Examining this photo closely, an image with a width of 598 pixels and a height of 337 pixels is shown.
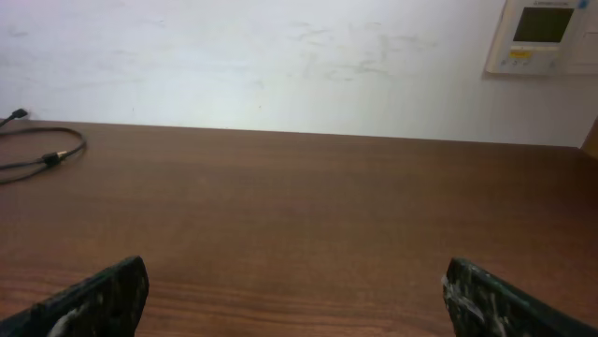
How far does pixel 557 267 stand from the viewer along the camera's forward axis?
33.2cm

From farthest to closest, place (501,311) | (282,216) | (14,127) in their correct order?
(14,127)
(282,216)
(501,311)

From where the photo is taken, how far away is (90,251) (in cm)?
32.8

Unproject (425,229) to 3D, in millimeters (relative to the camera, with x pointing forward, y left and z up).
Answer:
(380, -162, -79)

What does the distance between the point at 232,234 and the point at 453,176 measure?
0.370 metres

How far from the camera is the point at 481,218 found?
1.325 feet

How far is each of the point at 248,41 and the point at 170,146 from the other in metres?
0.239

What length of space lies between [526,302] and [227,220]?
1.135ft

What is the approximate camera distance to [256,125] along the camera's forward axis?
0.628 metres

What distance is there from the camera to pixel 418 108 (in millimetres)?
596

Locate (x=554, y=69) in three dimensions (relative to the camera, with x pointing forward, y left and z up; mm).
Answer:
(543, -467, 176)

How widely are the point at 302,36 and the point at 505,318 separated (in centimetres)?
54.5

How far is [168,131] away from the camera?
614 millimetres

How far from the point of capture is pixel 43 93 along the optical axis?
61.2cm

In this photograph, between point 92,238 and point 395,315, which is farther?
point 92,238

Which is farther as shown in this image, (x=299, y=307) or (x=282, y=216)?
(x=282, y=216)

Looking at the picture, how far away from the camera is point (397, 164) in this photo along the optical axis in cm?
52.9
